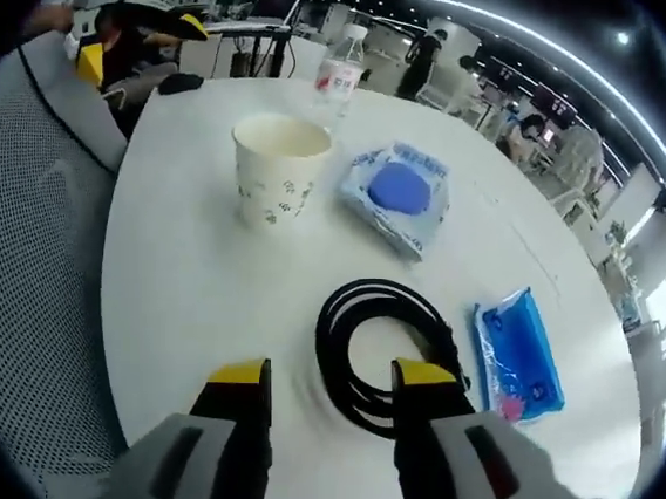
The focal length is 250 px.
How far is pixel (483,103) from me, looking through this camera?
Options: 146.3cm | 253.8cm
253.8cm
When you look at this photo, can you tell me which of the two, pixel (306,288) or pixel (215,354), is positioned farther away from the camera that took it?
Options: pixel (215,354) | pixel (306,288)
pixel (306,288)
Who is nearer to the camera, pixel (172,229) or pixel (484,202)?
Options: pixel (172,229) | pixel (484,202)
pixel (172,229)
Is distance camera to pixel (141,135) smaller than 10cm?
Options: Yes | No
No
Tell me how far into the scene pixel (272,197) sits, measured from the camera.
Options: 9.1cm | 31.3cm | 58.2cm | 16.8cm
16.8cm
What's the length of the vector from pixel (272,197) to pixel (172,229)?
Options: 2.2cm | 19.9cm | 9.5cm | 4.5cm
9.5cm
